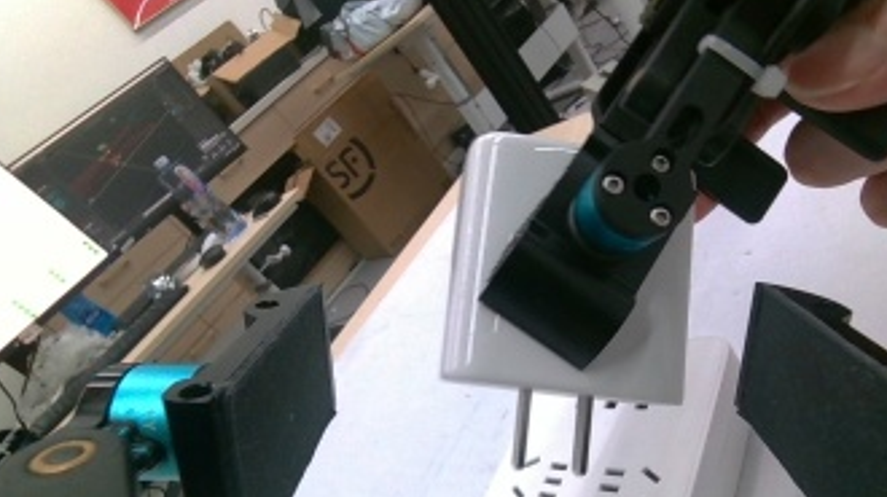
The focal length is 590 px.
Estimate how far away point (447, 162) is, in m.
2.989
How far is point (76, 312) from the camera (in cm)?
161.6
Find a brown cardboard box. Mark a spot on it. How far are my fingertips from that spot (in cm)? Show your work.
Where the fingertips would meet: pixel (534, 352), depth ≈ 11.4 cm
Brown cardboard box: pixel (377, 186), depth ≈ 266.8 cm
Forward = object depth - fingertip depth = 266.8 - 11.4 = 255.4 cm
Right of the fingertips ≈ -49.8 cm
Down from the fingertips ≈ -59.1 cm
Total distance = sqrt(forward^2 + right^2 + down^2) = sqrt(255.4^2 + (-49.8)^2 + (-59.1)^2) = 266.8 cm
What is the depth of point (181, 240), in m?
2.407
